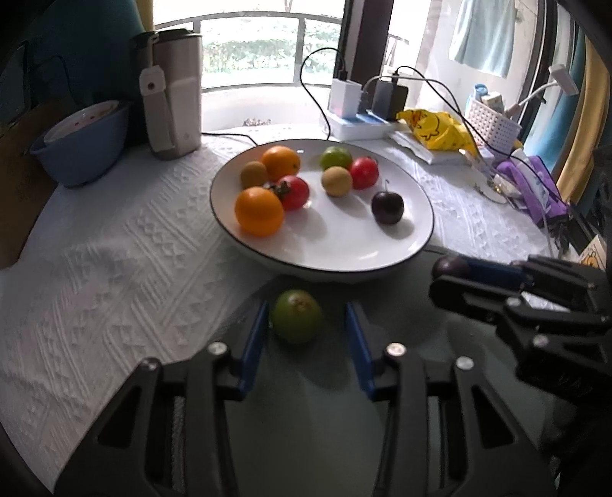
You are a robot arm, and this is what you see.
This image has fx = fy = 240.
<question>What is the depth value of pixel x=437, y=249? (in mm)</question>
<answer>181</answer>
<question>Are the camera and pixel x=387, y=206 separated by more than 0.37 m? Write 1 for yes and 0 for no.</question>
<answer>0</answer>
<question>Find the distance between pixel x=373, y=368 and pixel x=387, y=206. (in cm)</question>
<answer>13.0</answer>
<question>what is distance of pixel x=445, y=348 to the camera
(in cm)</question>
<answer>12.2</answer>
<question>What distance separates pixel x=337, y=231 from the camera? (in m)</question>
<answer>0.174</answer>
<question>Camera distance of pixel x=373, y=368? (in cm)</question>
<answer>7.1</answer>
